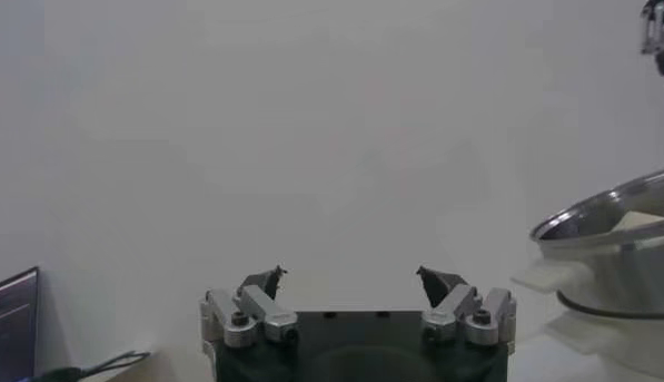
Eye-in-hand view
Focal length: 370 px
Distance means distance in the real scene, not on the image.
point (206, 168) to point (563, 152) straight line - 69.6 centimetres
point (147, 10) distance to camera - 73.4 centimetres
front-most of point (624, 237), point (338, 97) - point (624, 237)
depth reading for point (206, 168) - 71.1 centimetres
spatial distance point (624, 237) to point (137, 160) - 76.3 centimetres
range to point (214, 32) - 72.3 centimetres
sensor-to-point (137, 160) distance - 72.2 centimetres
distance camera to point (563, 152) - 70.8 centimetres
